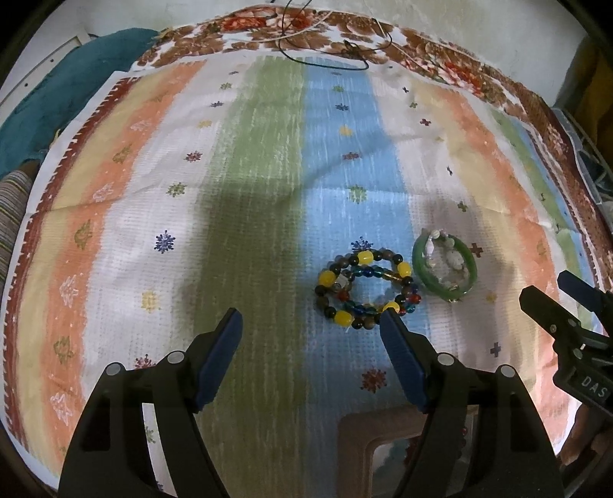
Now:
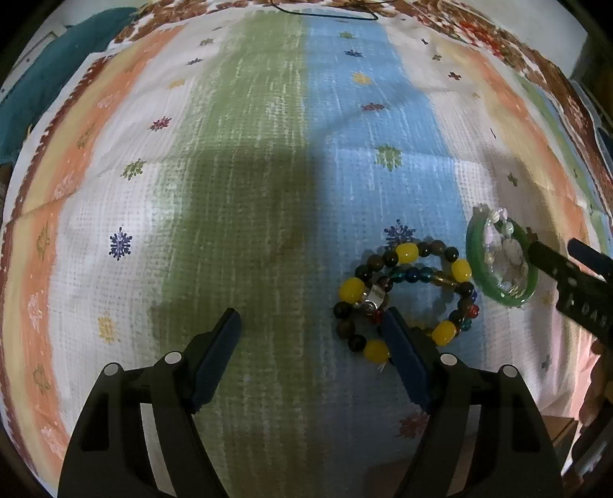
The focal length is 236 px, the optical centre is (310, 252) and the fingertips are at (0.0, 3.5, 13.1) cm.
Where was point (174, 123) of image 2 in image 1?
[205, 158]
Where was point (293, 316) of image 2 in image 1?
[289, 293]
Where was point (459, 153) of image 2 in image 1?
[414, 188]
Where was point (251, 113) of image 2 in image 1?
[263, 158]
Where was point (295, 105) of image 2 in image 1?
[295, 154]
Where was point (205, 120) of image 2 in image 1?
[230, 159]
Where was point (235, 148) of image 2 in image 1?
[252, 183]
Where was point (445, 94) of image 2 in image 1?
[410, 141]
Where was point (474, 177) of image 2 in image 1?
[424, 206]
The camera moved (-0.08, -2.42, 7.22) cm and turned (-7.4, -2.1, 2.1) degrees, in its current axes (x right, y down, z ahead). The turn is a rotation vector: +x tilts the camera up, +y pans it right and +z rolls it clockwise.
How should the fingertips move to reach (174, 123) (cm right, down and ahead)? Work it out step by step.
In image 1: (205, 158)
Lens distortion: too large to triangulate
Estimated depth ≈ 15.2 cm
Right of the camera ≈ -11.4 cm
Down from the camera ≈ -10.8 cm
From the fingertips = (right, down, depth) − fingertips = (-11.4, -10.8, 15.2) − (0.0, 3.5, 13.1) = (-11.4, -14.3, 2.1) cm
Is that point where the fingertips would close? no
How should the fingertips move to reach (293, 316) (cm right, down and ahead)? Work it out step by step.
In image 1: (289, 293)
Lens distortion: small
Without the rotation = (289, 293) rotated by (7.4, 2.1, -2.1) degrees = (299, 263)
Disparity in y = 263 − 316 = -53 px
Pixels from centre = 263 − 252 = 11 px
Depth = (focal length × move down − pixels from centre × move ahead) / disparity = (236 × (-2.42) − 11 × 7.22) / (-53) = (-571.12 − 79.42) / (-53) = -650.54 / (-53) = 12.3 cm
Right of the camera = (x − centre x) × depth / focal length = (293 − 310) × 12.3 / 236 = -0.9 cm
Down from the camera = (y − centre y) × depth / focal length = (316 − 252) × 12.3 / 236 = 3.3 cm
From the fingertips = (right, down, depth) − fingertips = (-0.9, 3.3, 12.3) − (0.0, 3.5, 13.1) = (-0.9, -0.2, -0.8) cm
Is that point where the fingertips would close? yes
